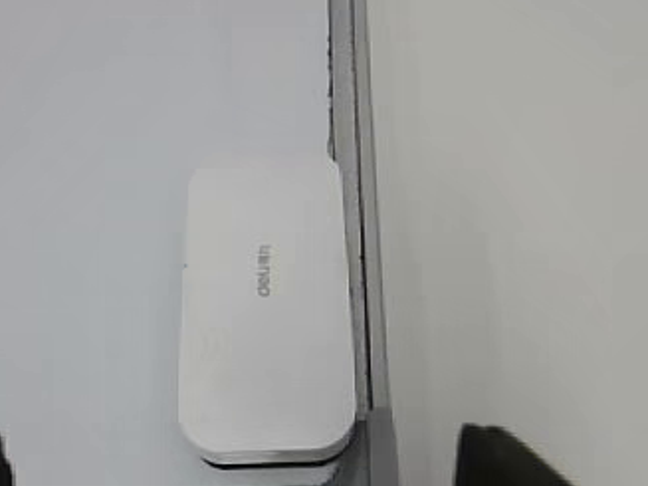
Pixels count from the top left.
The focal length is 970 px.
The distance separating the surface at (14, 250) and the white rounded-rectangular plastic eraser located at (268, 308) is roughly 12.4 centimetres.
Depth comparison of the surface at (532, 66) and the surface at (234, 433): the farther is the surface at (532, 66).
The z-distance from the camera to the surface at (248, 314) is 35.7 centimetres.
